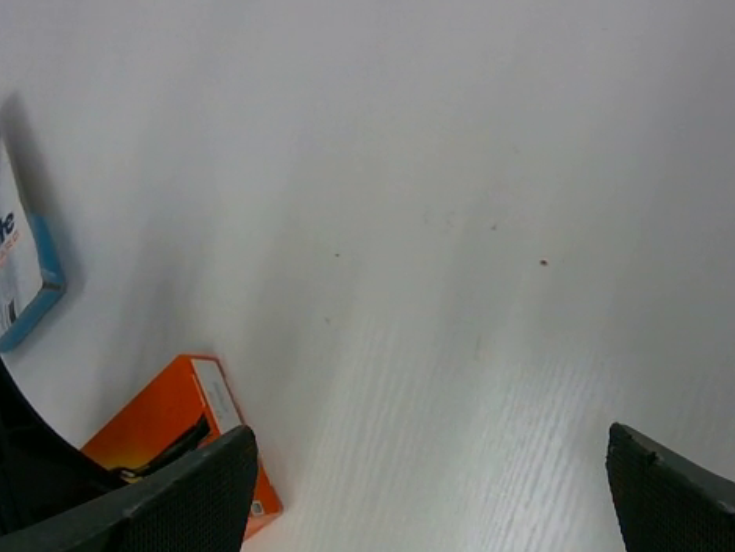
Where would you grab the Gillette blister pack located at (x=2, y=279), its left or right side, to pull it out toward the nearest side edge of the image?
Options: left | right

left

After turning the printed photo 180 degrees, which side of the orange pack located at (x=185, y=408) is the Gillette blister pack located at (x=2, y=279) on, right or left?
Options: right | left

right

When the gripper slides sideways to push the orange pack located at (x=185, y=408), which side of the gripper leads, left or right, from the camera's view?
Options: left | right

left

